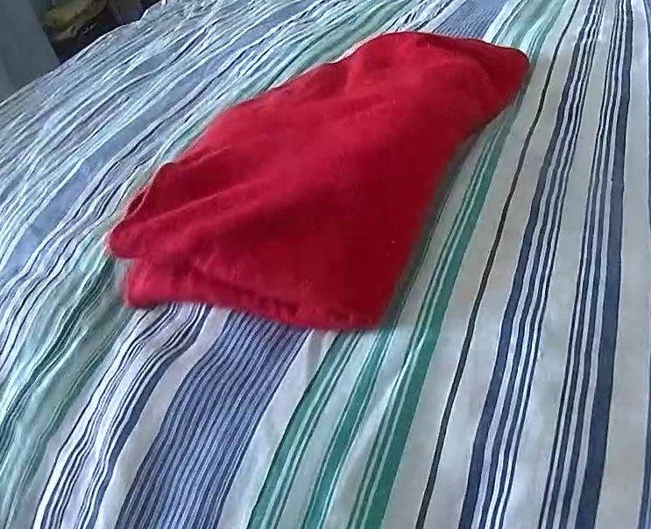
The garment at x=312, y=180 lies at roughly 26 cm from the camera.
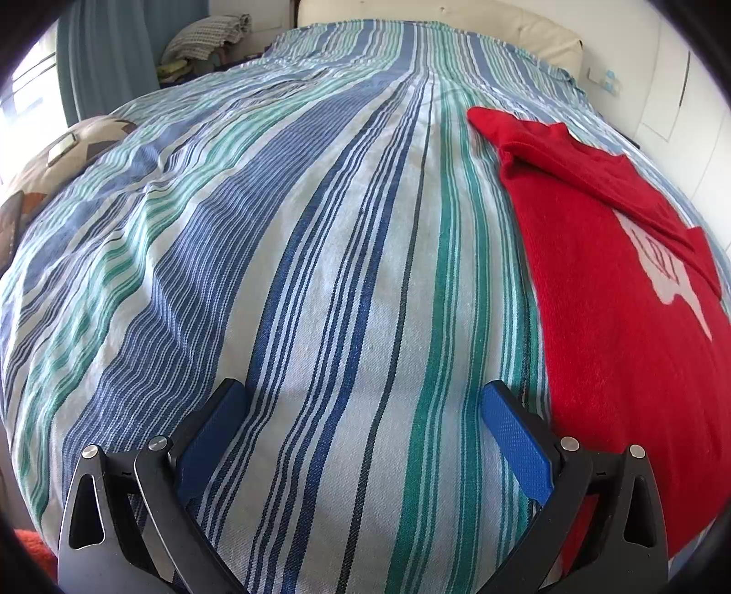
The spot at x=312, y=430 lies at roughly 8 cm from the camera.
